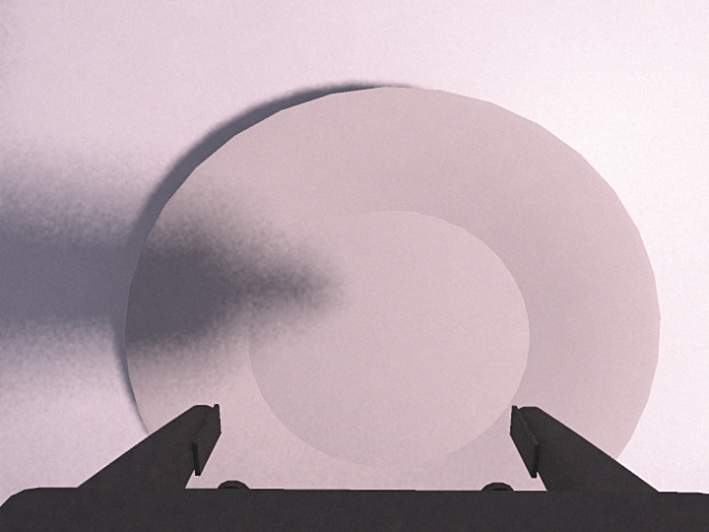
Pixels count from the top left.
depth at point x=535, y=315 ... 8.0 inches
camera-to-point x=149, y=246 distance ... 7.2 inches
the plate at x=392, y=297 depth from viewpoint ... 8.0 inches
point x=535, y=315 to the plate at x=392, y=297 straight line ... 2.3 inches
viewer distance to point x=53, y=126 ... 7.5 inches
